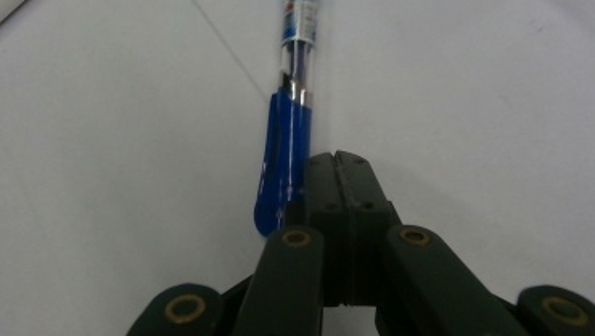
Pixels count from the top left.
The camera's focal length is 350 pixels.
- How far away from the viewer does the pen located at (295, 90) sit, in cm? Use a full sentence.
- The z-distance from the camera to the pen located at (295, 90) is 12.0 centimetres.
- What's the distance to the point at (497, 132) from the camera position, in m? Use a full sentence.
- From the lens, the point at (497, 132) is about 0.109 metres away.
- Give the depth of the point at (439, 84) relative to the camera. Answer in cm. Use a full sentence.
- The point at (439, 84) is at a depth of 11.5 centimetres.
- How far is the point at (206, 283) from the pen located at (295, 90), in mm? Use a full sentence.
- A string stretched from the point at (206, 283) to the pen located at (295, 90) would measure 70 millimetres.
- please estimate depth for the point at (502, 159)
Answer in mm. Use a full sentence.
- From the lens, the point at (502, 159) is about 107 millimetres away.
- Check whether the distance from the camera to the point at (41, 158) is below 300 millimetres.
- Yes.
